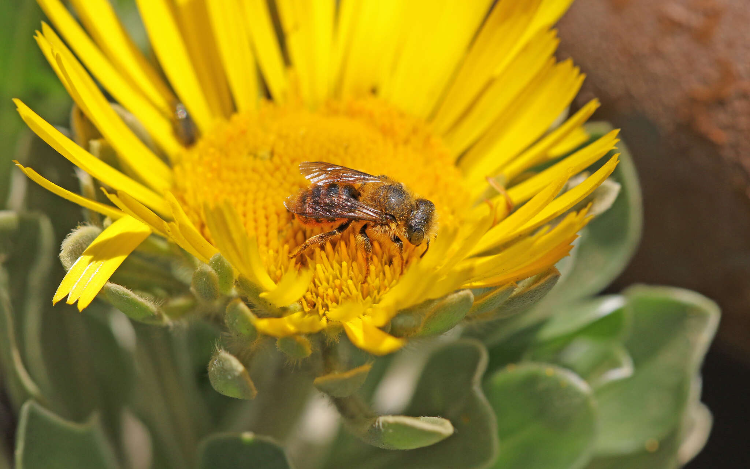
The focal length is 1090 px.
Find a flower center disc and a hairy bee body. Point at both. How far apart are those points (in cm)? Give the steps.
Flower center disc: at (274, 177), depth: about 9.4 cm
Hairy bee body: at (361, 209), depth: about 9.0 cm
Offset in the image plane: about 0.8 cm
Depth offset = 9.4 - 9.0 = 0.4 cm
Distance = sqrt(offset in the image plane^2 + depth offset^2) = sqrt(0.8^2 + 0.4^2) = 0.9 cm
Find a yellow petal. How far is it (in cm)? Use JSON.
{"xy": [110, 121], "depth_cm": 8.9}
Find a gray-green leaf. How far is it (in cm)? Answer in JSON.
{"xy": [656, 367], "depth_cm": 10.4}
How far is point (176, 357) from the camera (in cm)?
10.4
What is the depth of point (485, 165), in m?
0.103
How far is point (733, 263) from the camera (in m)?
0.108
